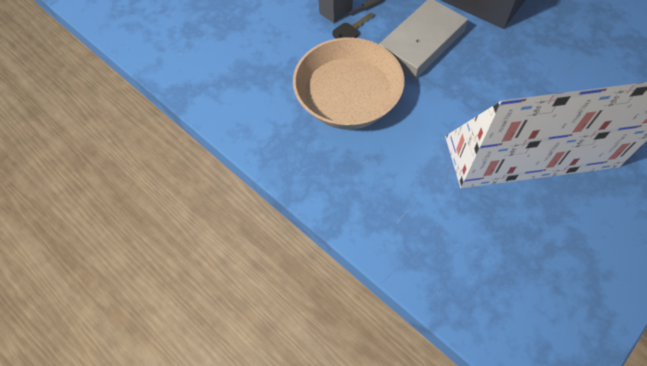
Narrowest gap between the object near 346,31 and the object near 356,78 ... 0.8 inches
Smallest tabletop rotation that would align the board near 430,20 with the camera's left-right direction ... 48 degrees
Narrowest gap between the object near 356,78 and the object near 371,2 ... 2.2 inches
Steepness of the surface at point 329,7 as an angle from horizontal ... 90 degrees
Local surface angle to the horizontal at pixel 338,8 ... 90 degrees
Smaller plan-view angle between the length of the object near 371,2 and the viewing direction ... 62 degrees
